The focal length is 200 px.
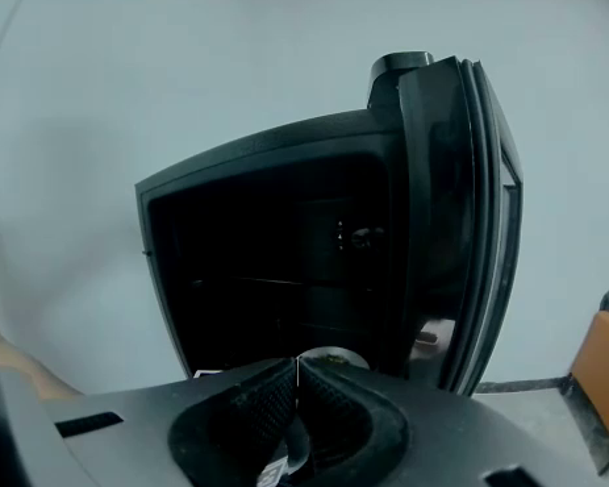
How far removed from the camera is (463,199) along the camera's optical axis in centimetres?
8.6

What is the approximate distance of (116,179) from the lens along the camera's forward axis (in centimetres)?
35.2

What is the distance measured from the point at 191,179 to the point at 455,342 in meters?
0.285

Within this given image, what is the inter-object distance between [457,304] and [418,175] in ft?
0.245

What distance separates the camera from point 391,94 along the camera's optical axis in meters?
0.112

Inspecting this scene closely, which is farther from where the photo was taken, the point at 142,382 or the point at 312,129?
the point at 142,382

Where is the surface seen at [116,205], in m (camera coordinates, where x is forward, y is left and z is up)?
(0.356, 0.439, 0.096)

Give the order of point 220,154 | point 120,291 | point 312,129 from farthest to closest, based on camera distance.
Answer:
point 120,291 > point 220,154 > point 312,129

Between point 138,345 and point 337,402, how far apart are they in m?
0.583

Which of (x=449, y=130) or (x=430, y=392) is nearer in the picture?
(x=430, y=392)

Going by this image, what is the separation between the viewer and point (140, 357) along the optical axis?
0.384 metres

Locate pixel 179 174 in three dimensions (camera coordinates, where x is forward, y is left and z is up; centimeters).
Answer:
(21.5, 15.3, 8.7)

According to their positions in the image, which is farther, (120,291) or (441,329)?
(120,291)

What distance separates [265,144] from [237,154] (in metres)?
0.032

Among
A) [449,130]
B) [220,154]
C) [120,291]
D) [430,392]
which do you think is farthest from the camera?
[120,291]

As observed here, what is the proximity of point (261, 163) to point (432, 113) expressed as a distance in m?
0.139

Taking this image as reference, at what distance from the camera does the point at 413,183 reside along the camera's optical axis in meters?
0.100

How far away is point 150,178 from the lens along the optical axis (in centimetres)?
23.9

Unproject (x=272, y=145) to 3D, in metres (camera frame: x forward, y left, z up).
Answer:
(0.168, 0.027, 0.088)

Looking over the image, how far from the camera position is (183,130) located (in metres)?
0.480

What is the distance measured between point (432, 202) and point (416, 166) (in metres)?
0.021

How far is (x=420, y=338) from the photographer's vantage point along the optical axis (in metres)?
0.110

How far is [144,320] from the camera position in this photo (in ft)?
1.345
